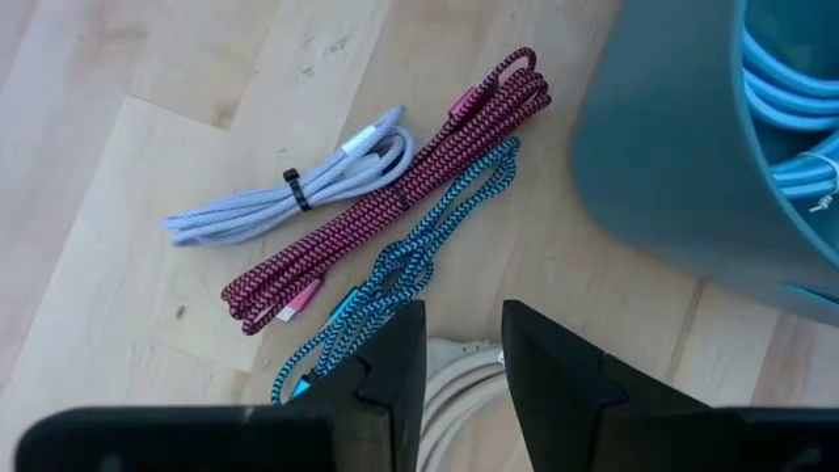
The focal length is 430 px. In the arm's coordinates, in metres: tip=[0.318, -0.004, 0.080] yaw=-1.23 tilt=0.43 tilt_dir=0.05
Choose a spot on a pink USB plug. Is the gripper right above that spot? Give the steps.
Pink USB plug: pixel (295, 307)
Spot straight below the gripper: (422, 293)
Error right in the image ≈ -0.056 m
Error up in the image ≈ -0.006 m
Image right, in the arm's axes = (cos(yaw), sin(yaw)) = (cos(-1.23), sin(-1.23)) = (0.334, -0.942)
Image up, in the arm's axes = (-sin(yaw), cos(yaw)) = (0.942, 0.334)
Move = error right × image right + error up × image up = -0.056 × (0.334, -0.942) + (-0.006) × (0.942, 0.334) = (-0.024, 0.051) m
New position = tip + move = (0.318, -0.004) + (-0.024, 0.051) = (0.294, 0.047) m
Length of the move = √((-0.024)² + 0.051²) = 0.056 m
Lined up (within 0.02 m)? 0.056 ≥ 0.02, so no
